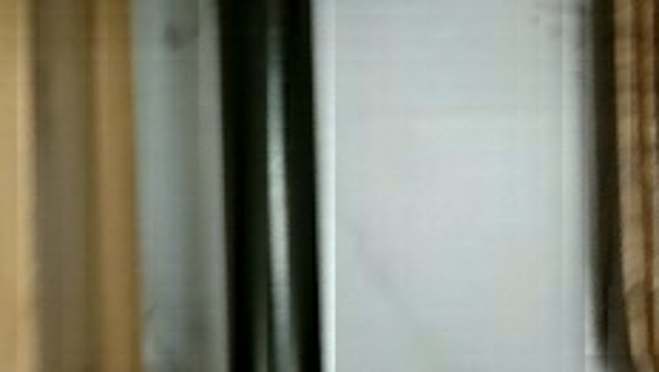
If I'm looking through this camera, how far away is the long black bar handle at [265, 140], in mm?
182mm
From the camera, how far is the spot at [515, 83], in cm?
27.5cm
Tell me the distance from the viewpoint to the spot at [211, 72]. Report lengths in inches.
10.6in
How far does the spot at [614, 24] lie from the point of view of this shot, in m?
0.264m
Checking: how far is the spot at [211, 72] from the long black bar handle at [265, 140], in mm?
94mm
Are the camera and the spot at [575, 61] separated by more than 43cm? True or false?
False
